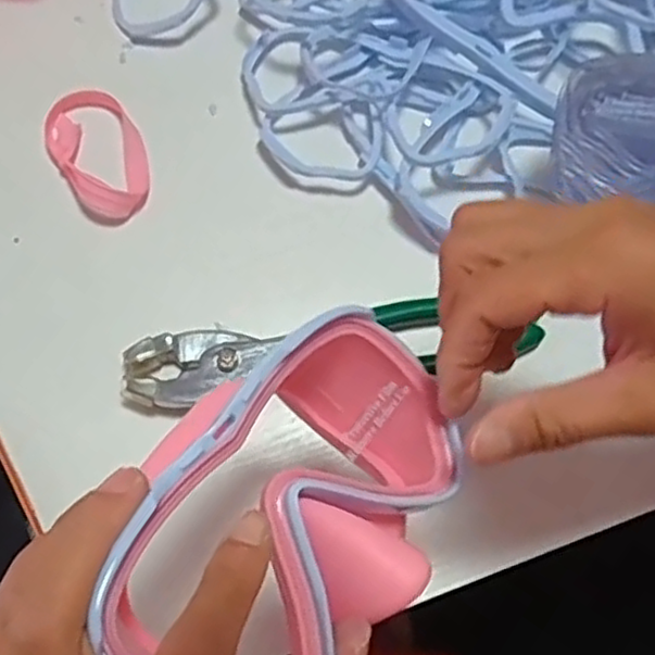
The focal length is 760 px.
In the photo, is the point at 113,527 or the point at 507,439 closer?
the point at 113,527

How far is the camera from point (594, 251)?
22.8 cm

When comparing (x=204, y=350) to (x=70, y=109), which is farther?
(x=70, y=109)

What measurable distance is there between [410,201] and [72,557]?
26.7 centimetres

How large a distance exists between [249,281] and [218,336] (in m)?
0.188

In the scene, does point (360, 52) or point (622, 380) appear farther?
point (360, 52)

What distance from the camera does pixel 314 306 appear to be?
22.45 inches

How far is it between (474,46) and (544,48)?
56mm

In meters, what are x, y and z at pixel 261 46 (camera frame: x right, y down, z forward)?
(-0.039, -0.161, 0.446)

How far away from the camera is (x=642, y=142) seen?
357 mm

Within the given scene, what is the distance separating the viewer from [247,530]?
20.8cm

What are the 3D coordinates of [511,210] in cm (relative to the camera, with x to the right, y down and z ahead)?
(6.0, -3.8, 26.4)

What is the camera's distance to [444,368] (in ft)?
0.838

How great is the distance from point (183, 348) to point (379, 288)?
232mm

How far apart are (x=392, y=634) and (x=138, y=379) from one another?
14.73 inches

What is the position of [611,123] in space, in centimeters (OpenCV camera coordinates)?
(12.3, -8.9, 35.6)

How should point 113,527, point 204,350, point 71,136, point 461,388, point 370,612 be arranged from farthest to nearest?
point 71,136
point 204,350
point 461,388
point 370,612
point 113,527

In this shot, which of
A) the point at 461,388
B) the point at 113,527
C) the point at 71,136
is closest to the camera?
the point at 113,527

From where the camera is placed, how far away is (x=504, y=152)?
425 millimetres

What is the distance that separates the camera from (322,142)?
434 millimetres

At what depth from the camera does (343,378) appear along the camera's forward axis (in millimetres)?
291

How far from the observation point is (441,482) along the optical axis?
0.261 meters
